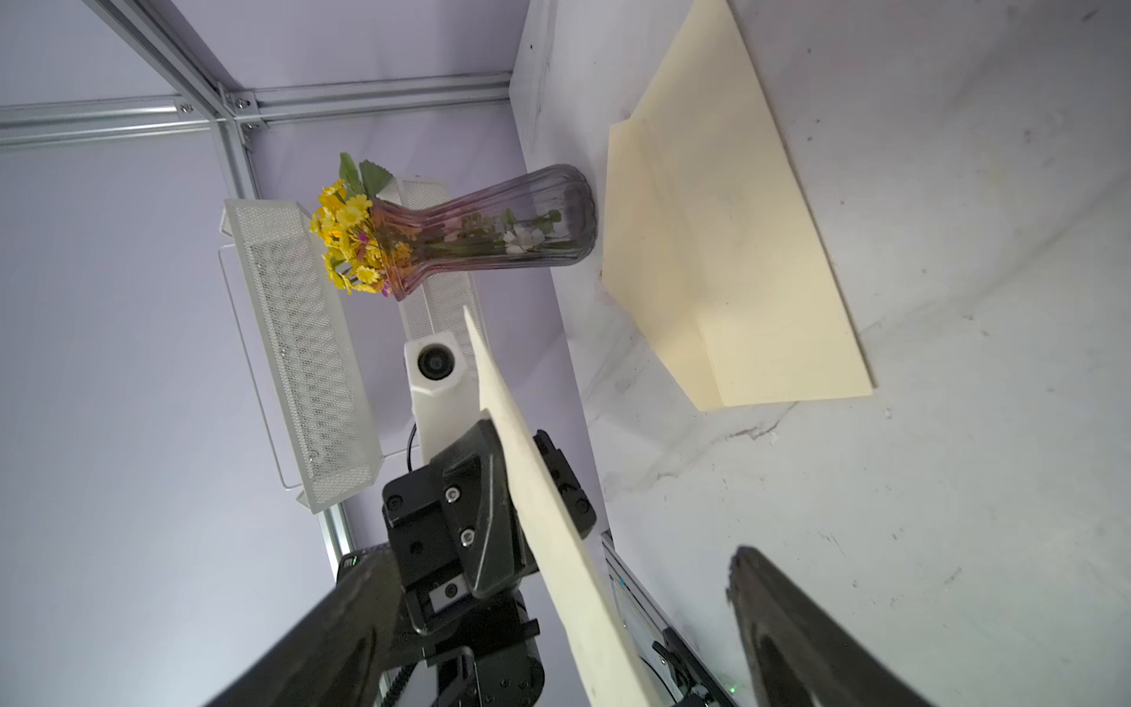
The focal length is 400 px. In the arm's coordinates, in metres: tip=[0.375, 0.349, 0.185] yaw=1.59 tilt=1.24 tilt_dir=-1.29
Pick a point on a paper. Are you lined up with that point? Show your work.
Paper: at (716, 263)
Where the gripper would land if lowered vertically: (1020, 392)
Offset right in the picture ~ -0.150 m
Offset up in the picture ~ -0.034 m (measured parallel to the ground, though from here the point appears above the landing spot)
Picture right, in the arm's axes = (cos(yaw), sin(yaw)) = (cos(1.59), sin(1.59)) = (-0.019, 1.000)
Picture up, in the arm's axes = (-sin(yaw), cos(yaw)) = (-1.000, -0.019)
Move = offset right * picture right + offset up * picture up = -0.150 * (-0.019, 1.000) + (-0.034) * (-1.000, -0.019) = (0.037, -0.149) m
Goal = tip + move = (0.375, 0.349) + (0.037, -0.149) = (0.412, 0.200) m
Distance to move = sqrt(0.037**2 + (-0.149)**2) = 0.154 m
Lined up (within 0.02 m)? 0.154 >= 0.02, so no
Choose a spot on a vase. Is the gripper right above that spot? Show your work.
Vase: at (524, 222)
Where the gripper would land if lowered vertically: (1020, 392)
Offset right in the picture ~ -0.341 m
Offset up in the picture ~ -0.078 m (measured parallel to the ground, though from here the point appears above the landing spot)
Picture right, in the arm's axes = (cos(yaw), sin(yaw)) = (cos(1.59), sin(1.59)) = (-0.019, 1.000)
Picture up, in the arm's axes = (-sin(yaw), cos(yaw)) = (-1.000, -0.019)
Move = offset right * picture right + offset up * picture up = -0.341 * (-0.019, 1.000) + (-0.078) * (-1.000, -0.019) = (0.084, -0.340) m
Goal = tip + move = (0.375, 0.349) + (0.084, -0.340) = (0.459, 0.009) m
Distance to move = sqrt(0.084**2 + (-0.340)**2) = 0.350 m
Lined up (within 0.02 m)? 0.350 >= 0.02, so no
